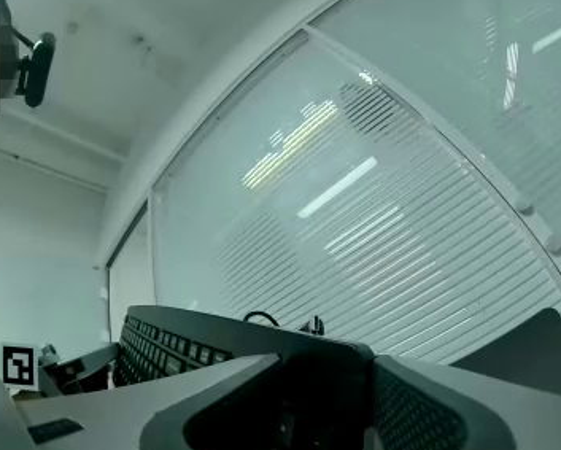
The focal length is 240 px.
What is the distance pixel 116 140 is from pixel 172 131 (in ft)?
3.954

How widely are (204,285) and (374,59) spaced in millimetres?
927

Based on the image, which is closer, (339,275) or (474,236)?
(474,236)

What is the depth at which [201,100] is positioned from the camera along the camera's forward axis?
1284 mm

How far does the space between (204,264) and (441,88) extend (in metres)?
0.910

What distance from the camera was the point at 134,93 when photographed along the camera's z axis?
186.4 centimetres

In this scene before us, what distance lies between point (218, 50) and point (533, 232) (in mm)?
1908

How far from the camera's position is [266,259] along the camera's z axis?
2.208ft

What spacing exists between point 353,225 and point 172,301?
80.3 cm

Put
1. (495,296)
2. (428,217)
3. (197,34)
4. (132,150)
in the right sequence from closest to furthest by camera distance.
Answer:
1. (495,296)
2. (428,217)
3. (197,34)
4. (132,150)

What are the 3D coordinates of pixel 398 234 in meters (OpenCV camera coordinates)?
(0.240, 0.018, 0.452)

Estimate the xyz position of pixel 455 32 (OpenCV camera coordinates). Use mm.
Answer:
(462, -568, 466)

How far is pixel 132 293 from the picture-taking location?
4.456 ft

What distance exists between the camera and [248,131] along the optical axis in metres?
0.958

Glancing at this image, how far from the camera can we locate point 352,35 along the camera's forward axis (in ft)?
2.388

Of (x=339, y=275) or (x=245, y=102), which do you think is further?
(x=245, y=102)

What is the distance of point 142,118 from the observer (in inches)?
80.36

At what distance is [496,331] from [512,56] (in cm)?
64.7

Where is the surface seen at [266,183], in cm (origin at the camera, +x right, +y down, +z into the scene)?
(-4.7, -13.3, 77.7)

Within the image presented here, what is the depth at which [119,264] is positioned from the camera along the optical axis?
63.90 inches

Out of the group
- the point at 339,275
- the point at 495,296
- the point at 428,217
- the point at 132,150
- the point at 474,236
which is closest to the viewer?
the point at 495,296

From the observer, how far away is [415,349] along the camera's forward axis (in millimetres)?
361
